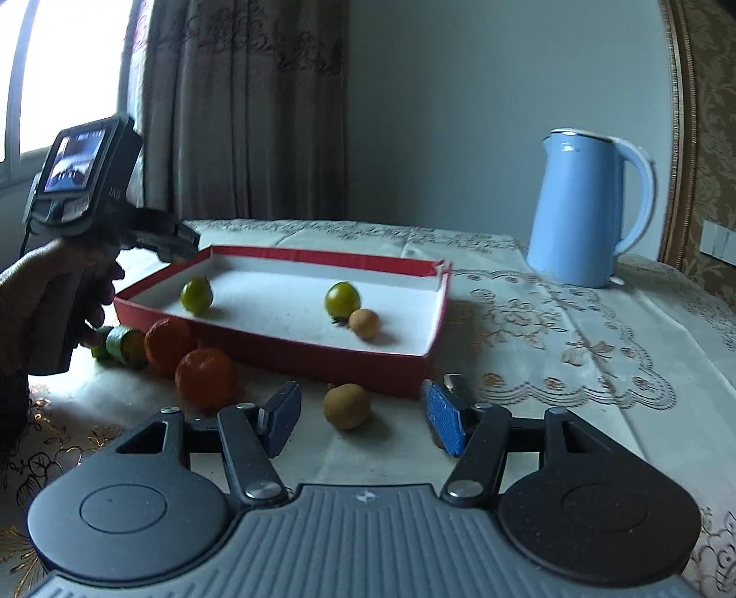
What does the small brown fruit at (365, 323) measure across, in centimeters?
2.7
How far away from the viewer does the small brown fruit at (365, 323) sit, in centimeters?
28.6
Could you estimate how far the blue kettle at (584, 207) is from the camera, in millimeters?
404
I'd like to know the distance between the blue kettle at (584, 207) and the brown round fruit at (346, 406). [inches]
17.1
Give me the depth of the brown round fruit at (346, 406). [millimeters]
191
